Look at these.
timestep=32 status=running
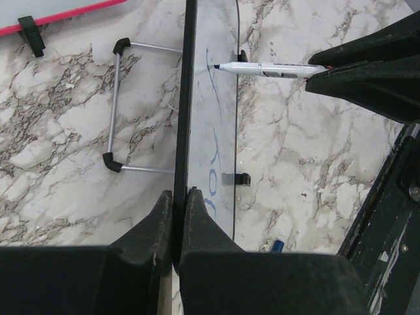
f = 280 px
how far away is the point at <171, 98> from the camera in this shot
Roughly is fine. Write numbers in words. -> fourteen inches
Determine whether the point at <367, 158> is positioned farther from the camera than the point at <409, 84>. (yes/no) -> yes
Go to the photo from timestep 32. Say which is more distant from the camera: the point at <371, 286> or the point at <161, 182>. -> the point at <371, 286>
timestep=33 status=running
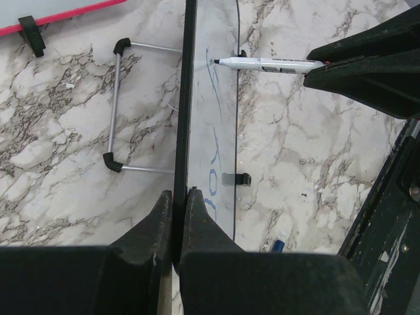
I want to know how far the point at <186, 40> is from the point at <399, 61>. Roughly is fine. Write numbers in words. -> five inches
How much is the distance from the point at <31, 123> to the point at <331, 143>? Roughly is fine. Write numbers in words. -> sixteen inches
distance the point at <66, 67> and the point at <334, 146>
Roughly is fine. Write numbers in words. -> fifteen inches
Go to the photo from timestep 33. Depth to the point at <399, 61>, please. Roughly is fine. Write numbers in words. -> seven inches
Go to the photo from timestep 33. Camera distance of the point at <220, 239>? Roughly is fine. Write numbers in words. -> three inches
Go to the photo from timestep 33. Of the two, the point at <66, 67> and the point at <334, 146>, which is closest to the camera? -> the point at <66, 67>
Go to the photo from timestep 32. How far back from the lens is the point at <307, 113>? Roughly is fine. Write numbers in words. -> seventeen inches
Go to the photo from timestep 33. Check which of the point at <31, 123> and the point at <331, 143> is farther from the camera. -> the point at <331, 143>
